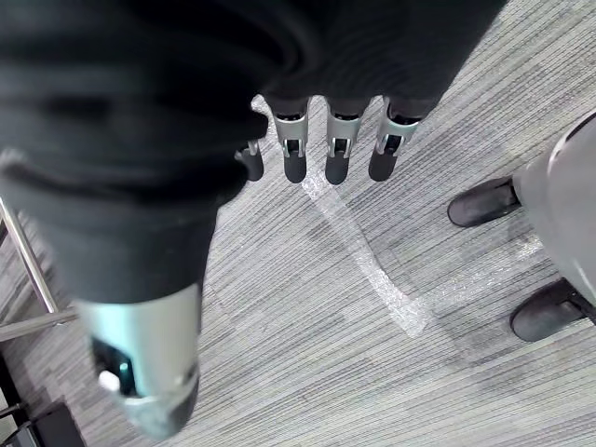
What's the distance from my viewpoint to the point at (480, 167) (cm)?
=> 52.3 cm
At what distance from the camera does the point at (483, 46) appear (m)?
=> 0.495 m
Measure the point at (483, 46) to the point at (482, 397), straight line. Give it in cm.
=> 65.9 cm
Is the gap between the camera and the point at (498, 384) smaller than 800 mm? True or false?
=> True
